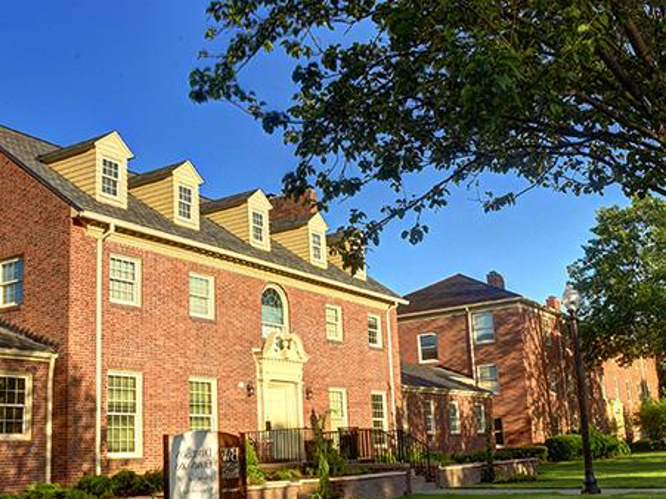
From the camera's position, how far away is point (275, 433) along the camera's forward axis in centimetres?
2249

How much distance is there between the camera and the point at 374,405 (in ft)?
93.4

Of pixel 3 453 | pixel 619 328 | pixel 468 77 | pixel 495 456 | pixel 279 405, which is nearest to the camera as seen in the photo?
pixel 468 77

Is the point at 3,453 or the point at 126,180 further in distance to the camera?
the point at 126,180

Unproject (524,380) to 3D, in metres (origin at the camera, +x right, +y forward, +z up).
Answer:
(9.68, 40.21, -6.61)

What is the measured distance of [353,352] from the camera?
90.3ft

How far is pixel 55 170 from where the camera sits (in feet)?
67.6

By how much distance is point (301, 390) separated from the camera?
958 inches

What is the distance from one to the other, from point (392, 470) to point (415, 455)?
3628mm

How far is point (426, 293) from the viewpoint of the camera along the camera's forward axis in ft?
149

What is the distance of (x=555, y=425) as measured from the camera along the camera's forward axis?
4339 cm

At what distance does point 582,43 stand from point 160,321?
15.2m

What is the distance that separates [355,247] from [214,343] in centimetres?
1324

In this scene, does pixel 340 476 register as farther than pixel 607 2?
Yes

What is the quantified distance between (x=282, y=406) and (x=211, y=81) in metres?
17.1

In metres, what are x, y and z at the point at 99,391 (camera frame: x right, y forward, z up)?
(-5.27, 17.70, -3.22)

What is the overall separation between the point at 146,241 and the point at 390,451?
10.3 m

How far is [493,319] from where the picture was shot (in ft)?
136

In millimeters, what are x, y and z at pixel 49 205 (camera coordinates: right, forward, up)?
(-6650, 18498, 1019)

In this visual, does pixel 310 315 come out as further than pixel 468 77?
Yes

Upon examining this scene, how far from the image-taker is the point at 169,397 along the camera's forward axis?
19566 millimetres

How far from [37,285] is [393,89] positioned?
42.6 feet

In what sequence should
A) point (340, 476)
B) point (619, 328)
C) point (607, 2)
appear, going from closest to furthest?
point (607, 2) < point (340, 476) < point (619, 328)
